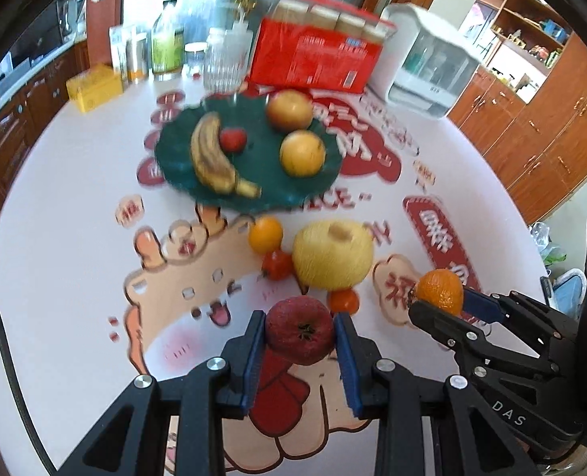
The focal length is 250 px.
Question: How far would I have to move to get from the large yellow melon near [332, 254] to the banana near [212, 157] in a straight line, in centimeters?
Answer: 16.3 cm

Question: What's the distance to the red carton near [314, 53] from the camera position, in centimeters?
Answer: 38.6 cm

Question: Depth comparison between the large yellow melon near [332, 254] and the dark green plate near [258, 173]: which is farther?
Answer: the dark green plate

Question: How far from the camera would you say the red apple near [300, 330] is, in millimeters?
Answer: 103 mm

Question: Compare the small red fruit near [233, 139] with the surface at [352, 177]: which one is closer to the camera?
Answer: the small red fruit near [233, 139]

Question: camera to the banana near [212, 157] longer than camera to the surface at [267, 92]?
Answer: no

